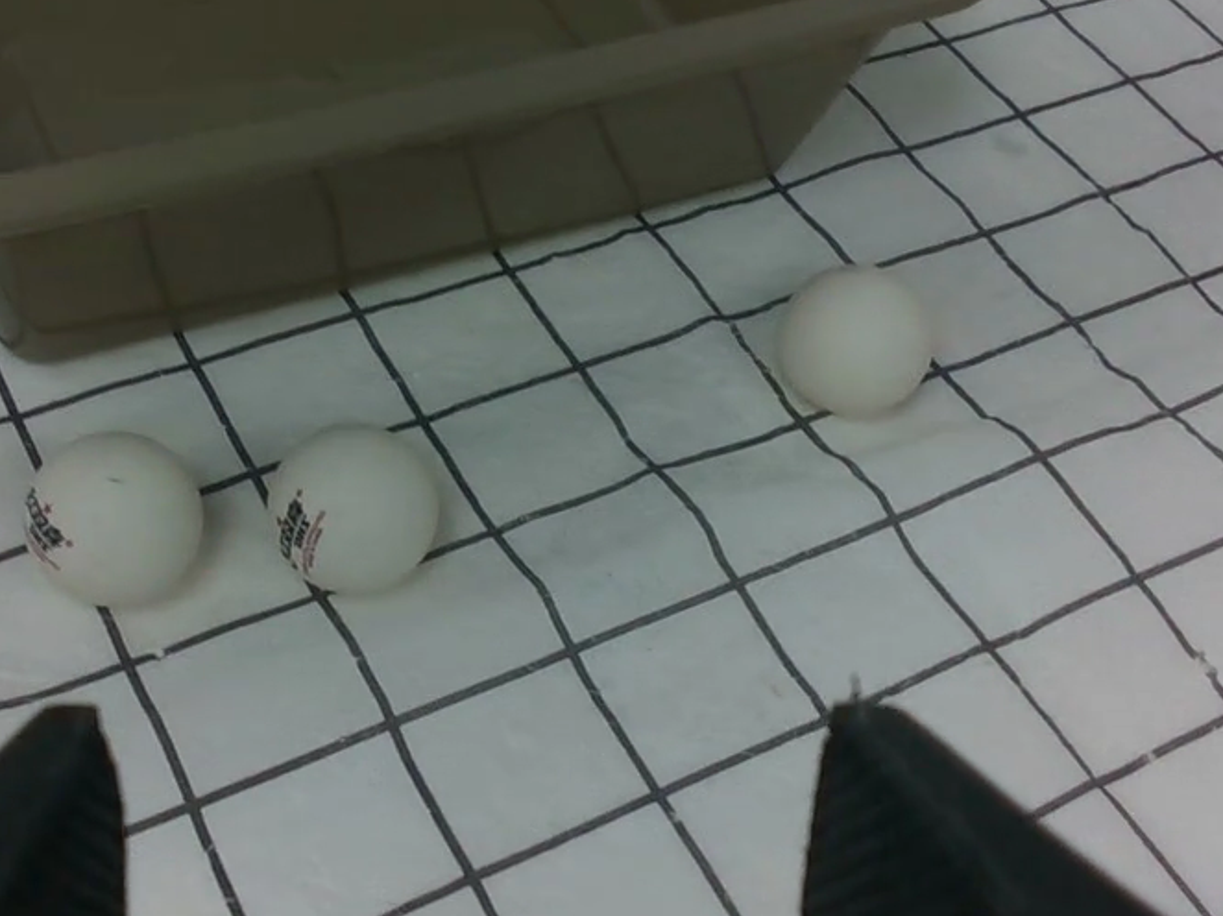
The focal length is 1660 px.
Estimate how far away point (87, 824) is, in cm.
10.4
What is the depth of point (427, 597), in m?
0.404
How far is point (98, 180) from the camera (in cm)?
35.4
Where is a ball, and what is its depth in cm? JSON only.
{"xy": [109, 506], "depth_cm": 36.6}
